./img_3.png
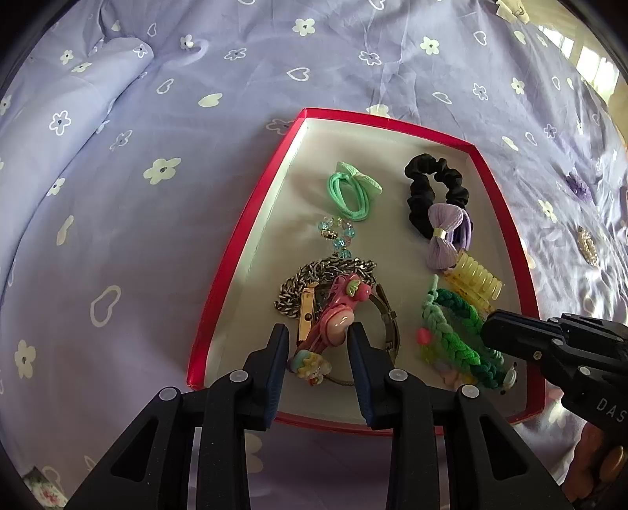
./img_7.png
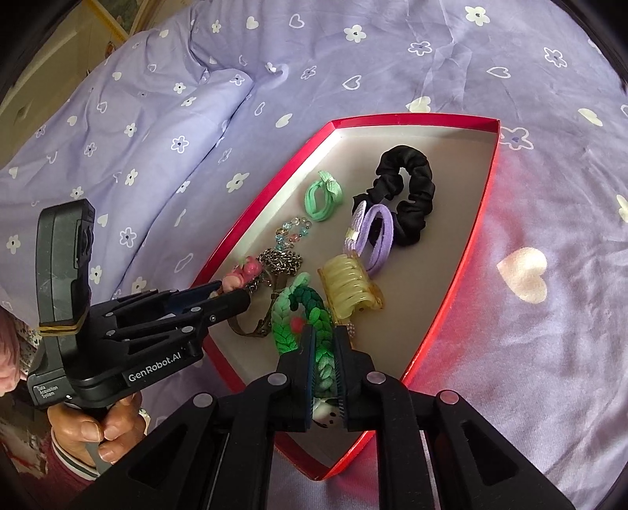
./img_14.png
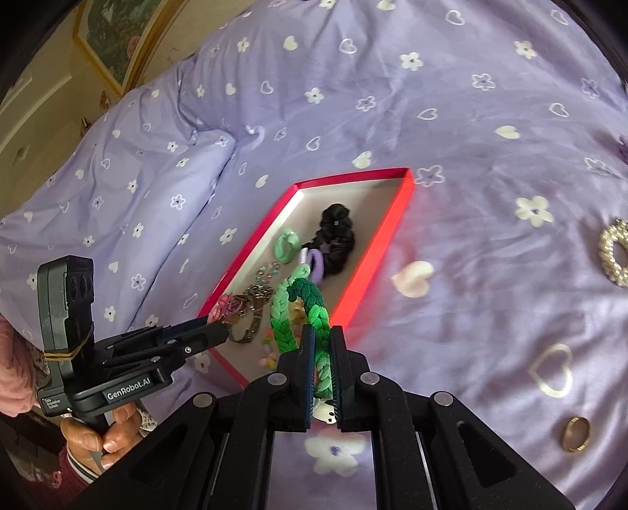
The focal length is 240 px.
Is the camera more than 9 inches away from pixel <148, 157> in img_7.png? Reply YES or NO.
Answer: YES
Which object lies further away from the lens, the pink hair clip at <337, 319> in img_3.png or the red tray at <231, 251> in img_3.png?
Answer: The red tray
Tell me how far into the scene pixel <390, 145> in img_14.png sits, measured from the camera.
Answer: About 13.7 inches
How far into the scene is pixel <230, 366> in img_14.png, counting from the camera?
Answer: About 9.2 inches
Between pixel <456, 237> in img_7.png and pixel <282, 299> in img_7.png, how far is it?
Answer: About 4.8 inches
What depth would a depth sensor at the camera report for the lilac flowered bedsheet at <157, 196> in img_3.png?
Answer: About 7.4 inches
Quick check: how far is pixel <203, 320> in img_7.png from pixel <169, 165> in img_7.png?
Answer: About 19.5 inches
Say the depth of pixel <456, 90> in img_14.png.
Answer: About 11.4 inches
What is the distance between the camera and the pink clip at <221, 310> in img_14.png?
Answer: About 11.9 inches
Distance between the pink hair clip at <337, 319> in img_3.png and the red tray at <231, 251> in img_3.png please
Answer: About 3.1 inches
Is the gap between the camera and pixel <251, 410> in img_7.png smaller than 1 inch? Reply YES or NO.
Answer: NO
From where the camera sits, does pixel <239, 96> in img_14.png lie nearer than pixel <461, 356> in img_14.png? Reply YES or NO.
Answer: NO
